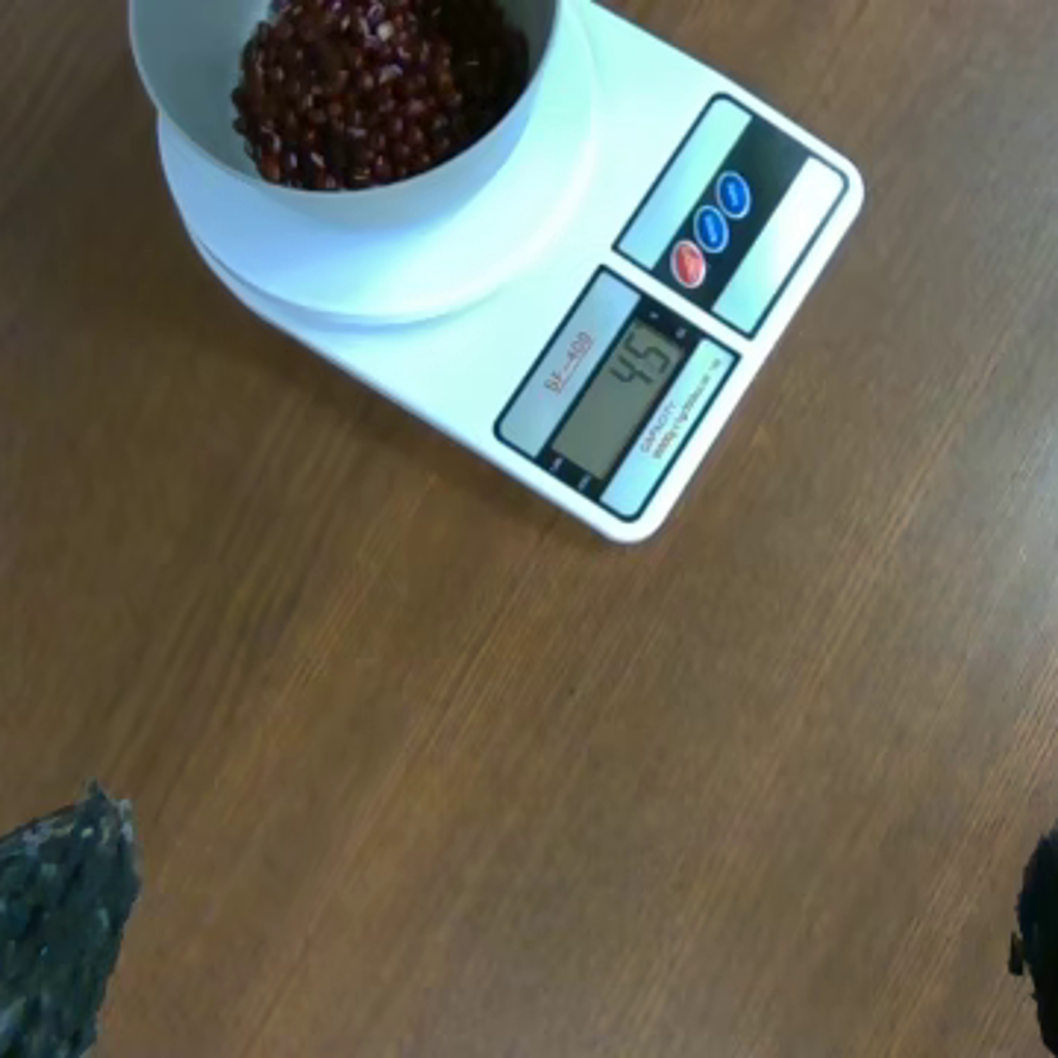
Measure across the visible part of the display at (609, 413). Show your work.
Physical size: about 5.2 cm
Endpoints: (577, 466), (660, 334)
Size in pixels = sqrt((660 - 577)^2 + (466 - 334)^2) = 156 px
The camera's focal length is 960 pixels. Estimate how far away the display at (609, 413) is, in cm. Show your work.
Depth = focal length * physical size / size in pixels = 960 * 5.2 / 156 = 32.0 cm
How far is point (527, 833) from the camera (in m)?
0.312
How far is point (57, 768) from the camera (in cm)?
31.8
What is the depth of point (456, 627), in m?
0.322
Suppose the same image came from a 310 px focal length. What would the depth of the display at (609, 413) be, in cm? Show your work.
Depth = focal length * physical size / size in pixels = 310 * 5.2 / 156 = 10.3 cm
